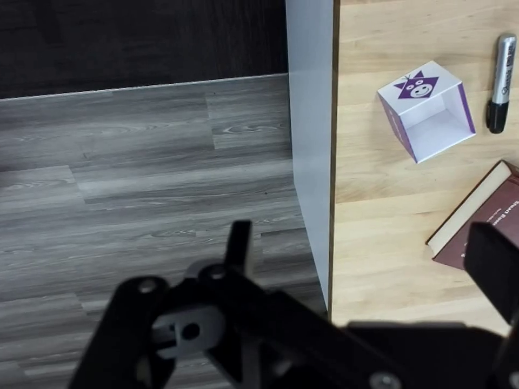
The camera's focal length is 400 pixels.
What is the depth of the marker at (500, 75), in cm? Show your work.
Physical size ~ 14.0 cm
Opposite edges: (494, 133), (506, 33)
Apparent size = sqrt((506 - 494)**2 + (133 - 33)**2) = 101 px
Depth = focal length * physical size / apparent size = 400 * 14.0 / 101 = 55.4 cm
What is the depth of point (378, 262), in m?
0.738
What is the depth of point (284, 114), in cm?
150.8
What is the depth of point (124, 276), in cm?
191.0
